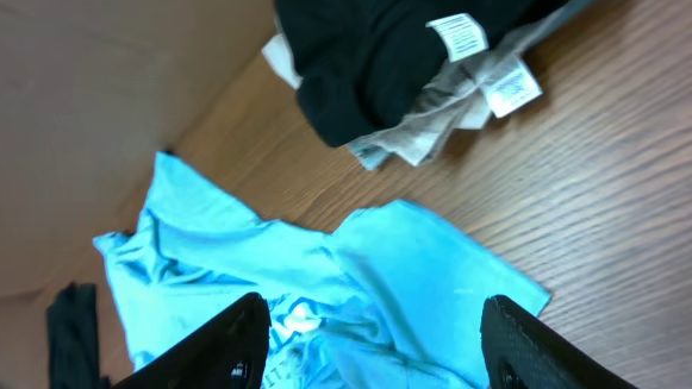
Of the gripper's left or right sides in the wrist camera view, which one lacks the small white tag at (457, 27)?
Answer: Left.
Would you disagree or agree with calling it a mistake to say the small white tag at (457, 27) is right of the gripper from the camera's view?
Answer: Disagree.
